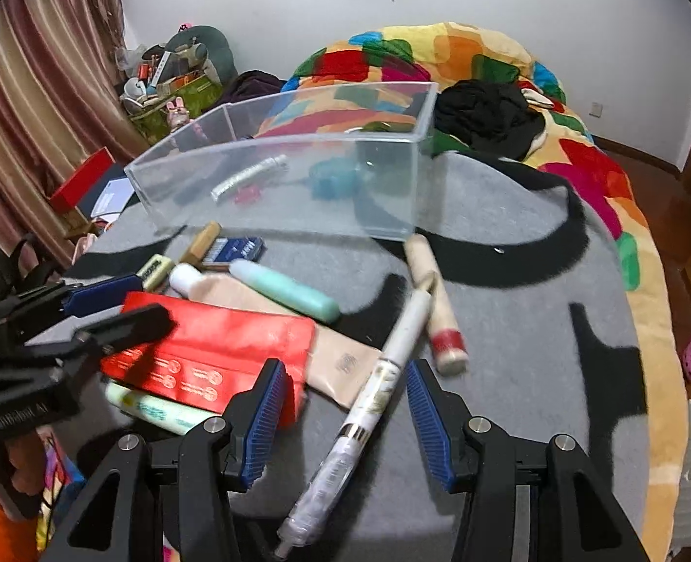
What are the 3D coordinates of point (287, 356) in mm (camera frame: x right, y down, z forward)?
(-26, 33, 129)

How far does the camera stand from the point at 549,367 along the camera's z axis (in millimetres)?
119

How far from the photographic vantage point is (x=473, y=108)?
1.674 ft

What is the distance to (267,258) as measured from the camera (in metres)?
0.20

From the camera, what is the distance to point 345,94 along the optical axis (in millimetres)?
261

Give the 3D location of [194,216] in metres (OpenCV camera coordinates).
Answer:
(-0.131, -0.057, 0.236)

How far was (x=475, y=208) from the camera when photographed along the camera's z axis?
0.672 feet

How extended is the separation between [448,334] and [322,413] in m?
0.07

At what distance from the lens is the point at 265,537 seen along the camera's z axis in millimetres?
85

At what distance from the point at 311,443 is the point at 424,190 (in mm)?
171

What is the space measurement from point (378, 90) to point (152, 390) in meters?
0.30

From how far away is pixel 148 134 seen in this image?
57.62 inches

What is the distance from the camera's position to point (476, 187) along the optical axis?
0.713ft

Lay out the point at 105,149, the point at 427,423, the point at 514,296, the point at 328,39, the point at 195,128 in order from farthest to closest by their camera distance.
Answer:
1. the point at 328,39
2. the point at 105,149
3. the point at 195,128
4. the point at 514,296
5. the point at 427,423

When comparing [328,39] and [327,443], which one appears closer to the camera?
[327,443]

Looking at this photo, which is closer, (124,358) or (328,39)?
(124,358)

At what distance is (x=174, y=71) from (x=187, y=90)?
0.767ft

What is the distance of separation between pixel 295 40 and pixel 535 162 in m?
1.58

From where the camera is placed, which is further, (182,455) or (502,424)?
(502,424)

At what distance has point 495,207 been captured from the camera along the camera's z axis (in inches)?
7.95

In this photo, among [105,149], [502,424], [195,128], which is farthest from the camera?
[105,149]

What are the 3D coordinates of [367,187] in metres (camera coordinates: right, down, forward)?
(0.013, -0.053, 0.167)

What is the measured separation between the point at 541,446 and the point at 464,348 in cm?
6.4
